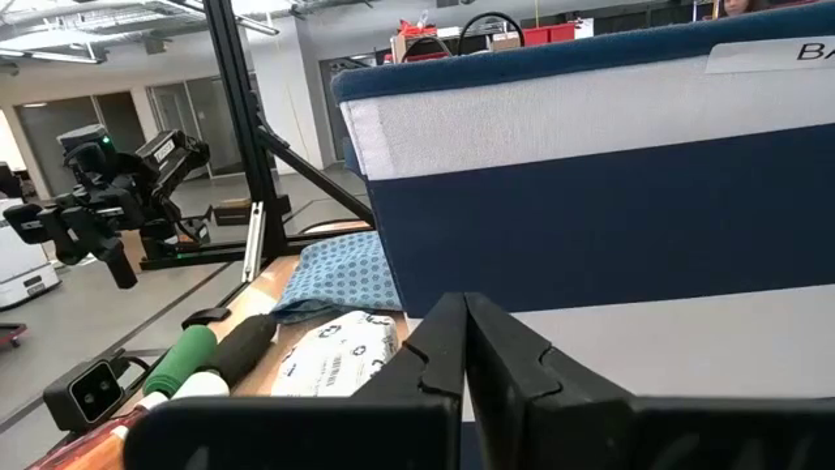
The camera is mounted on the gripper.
Compared with the jaws, is the green wrap roll on the left or the right?
Answer:
left
Robot, how far forward along the gripper's axis is the green wrap roll from your fingertips?
Answer:
283mm
Determine the vertical component, in the gripper camera image, of the green wrap roll's offset from the gripper's pointing line.
Answer:
down: 211mm
